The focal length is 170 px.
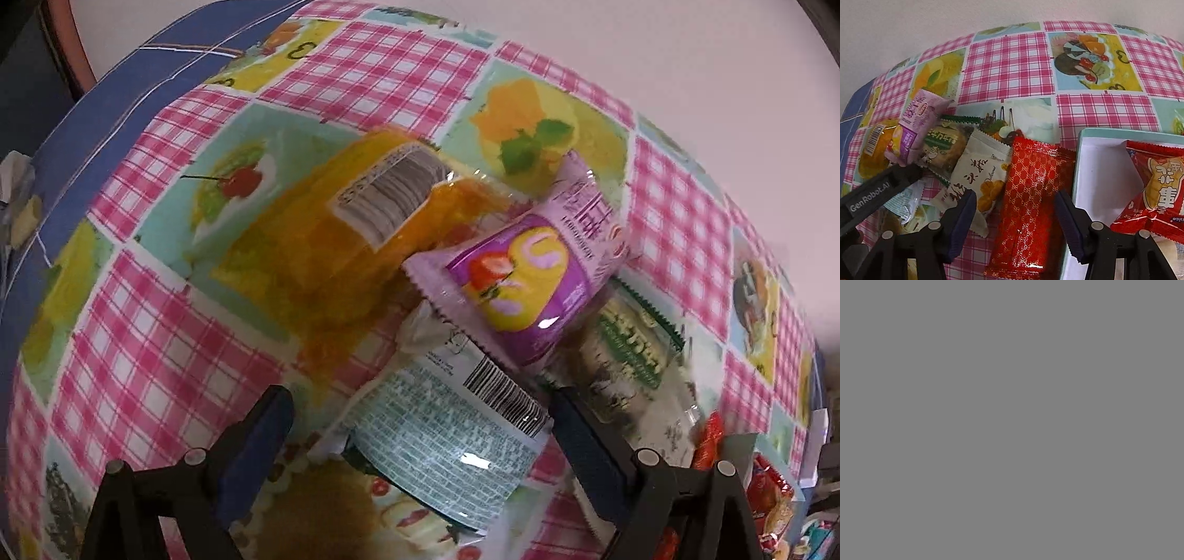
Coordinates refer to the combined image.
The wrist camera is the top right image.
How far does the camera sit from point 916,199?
152mm

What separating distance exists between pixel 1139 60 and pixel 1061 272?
0.270 metres

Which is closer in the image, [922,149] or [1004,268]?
[1004,268]

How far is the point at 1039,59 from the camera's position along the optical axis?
20.1cm

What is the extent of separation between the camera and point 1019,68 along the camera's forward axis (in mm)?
203

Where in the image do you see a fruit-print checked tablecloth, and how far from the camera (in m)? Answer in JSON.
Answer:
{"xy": [1005, 64], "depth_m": 0.210}

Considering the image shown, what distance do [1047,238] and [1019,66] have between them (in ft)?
0.636

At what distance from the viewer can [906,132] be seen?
0.534 feet

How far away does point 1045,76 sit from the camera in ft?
0.622

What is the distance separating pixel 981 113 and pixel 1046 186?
111 millimetres

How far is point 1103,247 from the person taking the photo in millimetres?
50

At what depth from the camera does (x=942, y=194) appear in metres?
0.143

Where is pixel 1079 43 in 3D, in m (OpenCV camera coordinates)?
(0.095, -0.138, 0.198)

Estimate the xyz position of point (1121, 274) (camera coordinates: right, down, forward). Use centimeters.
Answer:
(9.5, 11.5, 8.7)

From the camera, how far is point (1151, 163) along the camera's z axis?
8.5 cm

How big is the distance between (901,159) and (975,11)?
260 mm
